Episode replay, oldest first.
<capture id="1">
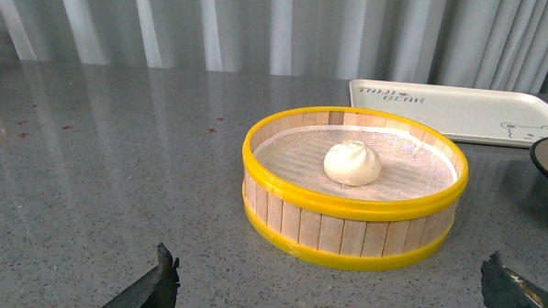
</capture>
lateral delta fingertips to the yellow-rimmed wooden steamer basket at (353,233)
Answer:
Right by 3.7 cm
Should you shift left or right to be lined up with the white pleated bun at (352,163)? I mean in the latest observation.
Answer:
Right
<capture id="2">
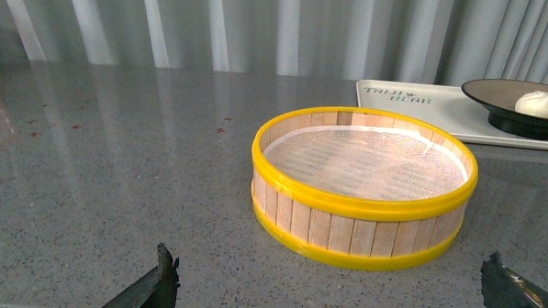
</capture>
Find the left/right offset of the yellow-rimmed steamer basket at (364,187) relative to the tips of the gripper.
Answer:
Right by 6.2 cm
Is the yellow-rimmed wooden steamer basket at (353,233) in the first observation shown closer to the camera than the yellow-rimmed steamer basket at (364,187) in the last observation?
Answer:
Yes
